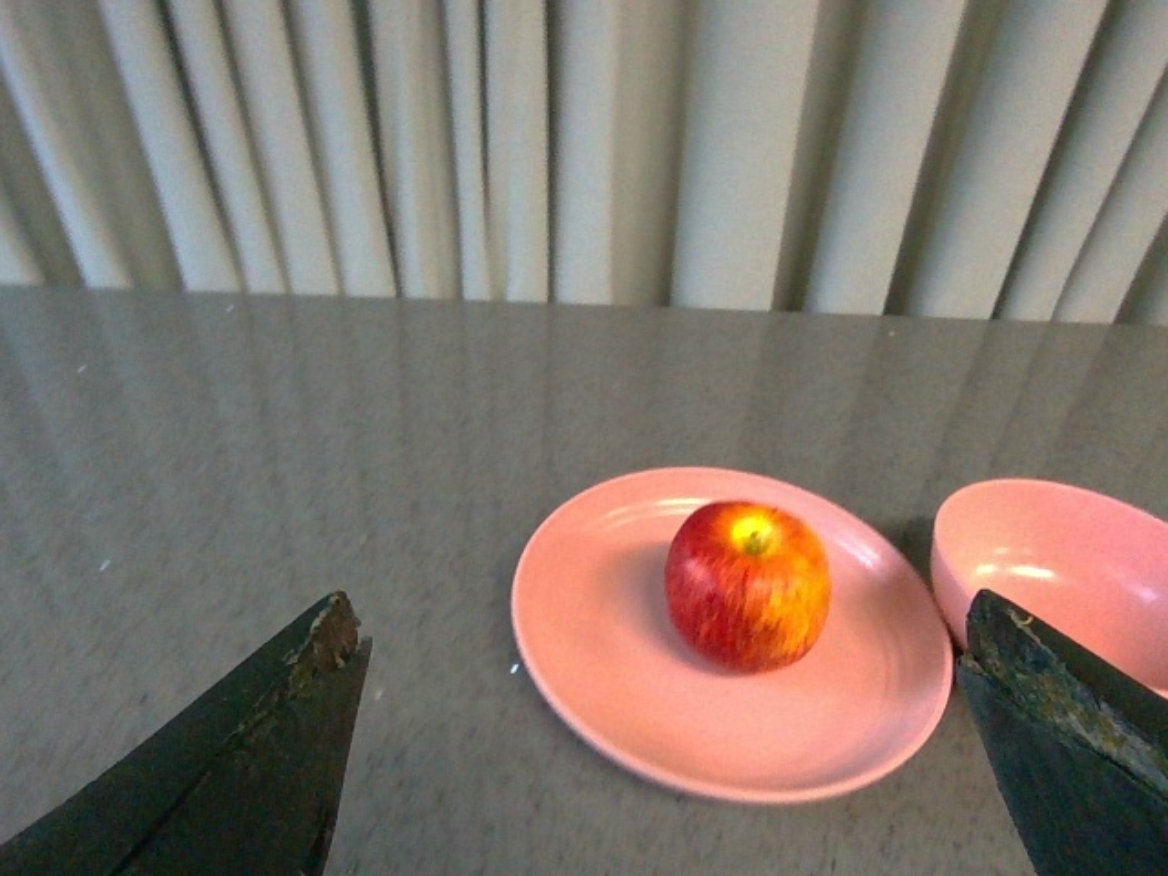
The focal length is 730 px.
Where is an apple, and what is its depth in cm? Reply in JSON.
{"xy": [749, 584], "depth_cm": 28.6}
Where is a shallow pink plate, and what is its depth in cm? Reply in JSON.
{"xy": [813, 729], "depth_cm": 30.0}
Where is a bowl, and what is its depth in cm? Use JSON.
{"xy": [1068, 552], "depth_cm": 37.0}
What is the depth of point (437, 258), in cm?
65.1
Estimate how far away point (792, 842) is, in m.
0.266
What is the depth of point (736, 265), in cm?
65.2
